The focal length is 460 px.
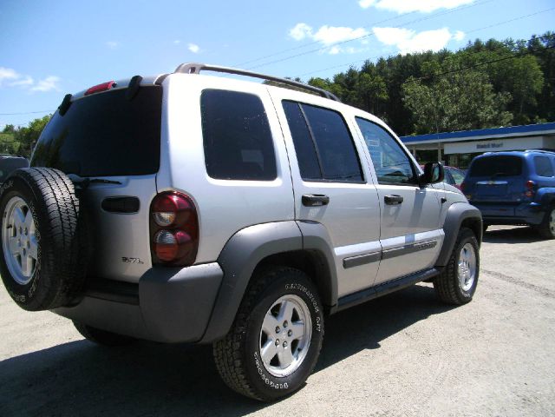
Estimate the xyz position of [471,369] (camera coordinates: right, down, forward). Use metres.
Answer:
(1.43, 1.19, 3.41)

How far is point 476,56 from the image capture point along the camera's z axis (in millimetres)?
74375

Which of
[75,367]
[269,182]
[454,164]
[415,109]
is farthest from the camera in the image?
[415,109]

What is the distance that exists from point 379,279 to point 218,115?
6.64ft

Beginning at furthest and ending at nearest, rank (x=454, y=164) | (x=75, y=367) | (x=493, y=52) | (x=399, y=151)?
1. (x=493, y=52)
2. (x=454, y=164)
3. (x=399, y=151)
4. (x=75, y=367)

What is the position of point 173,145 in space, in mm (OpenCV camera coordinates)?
(-566, -340, 2494)

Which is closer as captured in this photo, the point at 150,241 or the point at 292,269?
the point at 150,241

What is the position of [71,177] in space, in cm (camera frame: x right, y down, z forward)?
(-127, -19, 283)

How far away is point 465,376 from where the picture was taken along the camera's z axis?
3295 mm

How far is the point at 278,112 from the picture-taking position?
10.3 ft

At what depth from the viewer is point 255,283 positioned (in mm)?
2781

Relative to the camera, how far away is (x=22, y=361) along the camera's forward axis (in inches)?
146

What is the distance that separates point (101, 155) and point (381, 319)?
3.19 m

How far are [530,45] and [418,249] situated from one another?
277 ft

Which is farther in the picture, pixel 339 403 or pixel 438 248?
pixel 438 248

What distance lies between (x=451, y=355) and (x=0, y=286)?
19.7 ft

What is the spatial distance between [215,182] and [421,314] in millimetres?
3194

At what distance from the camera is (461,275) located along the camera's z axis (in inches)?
201

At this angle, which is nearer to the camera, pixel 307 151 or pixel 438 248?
pixel 307 151

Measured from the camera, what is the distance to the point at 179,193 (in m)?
2.42

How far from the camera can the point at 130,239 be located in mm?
2555

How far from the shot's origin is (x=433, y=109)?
56.6m

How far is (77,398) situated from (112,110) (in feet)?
6.22
